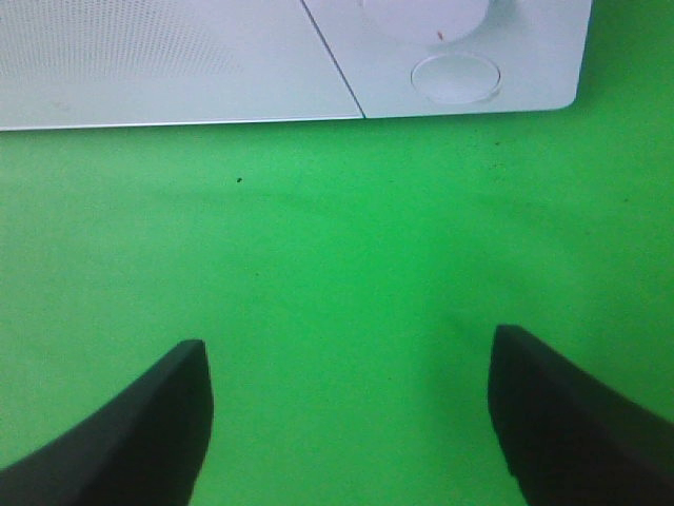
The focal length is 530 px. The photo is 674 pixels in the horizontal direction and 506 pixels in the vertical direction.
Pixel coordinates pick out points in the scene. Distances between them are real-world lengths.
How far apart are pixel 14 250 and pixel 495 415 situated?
287 millimetres

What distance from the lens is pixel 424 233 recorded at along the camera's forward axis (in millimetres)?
230

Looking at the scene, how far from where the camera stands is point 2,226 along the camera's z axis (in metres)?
0.307

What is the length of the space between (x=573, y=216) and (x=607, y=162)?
0.086 feet

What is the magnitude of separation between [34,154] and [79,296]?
4.03 inches

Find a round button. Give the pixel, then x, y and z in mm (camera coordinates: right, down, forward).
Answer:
[455,79], at (42, -54, 186)

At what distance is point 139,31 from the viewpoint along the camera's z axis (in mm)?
190

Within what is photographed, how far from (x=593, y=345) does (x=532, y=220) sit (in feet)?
0.175

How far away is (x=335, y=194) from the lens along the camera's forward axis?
249 millimetres

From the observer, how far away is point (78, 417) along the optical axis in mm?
79

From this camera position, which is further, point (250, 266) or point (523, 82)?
point (250, 266)

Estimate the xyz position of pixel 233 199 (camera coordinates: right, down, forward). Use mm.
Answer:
(-52, -17, 264)

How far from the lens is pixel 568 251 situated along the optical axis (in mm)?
211

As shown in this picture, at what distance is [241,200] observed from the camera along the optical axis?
0.263 meters

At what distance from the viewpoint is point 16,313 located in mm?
284

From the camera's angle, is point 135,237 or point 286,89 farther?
point 135,237

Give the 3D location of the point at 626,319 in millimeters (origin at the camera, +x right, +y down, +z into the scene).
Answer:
(107, 32, 197)

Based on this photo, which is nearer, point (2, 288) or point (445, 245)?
point (445, 245)
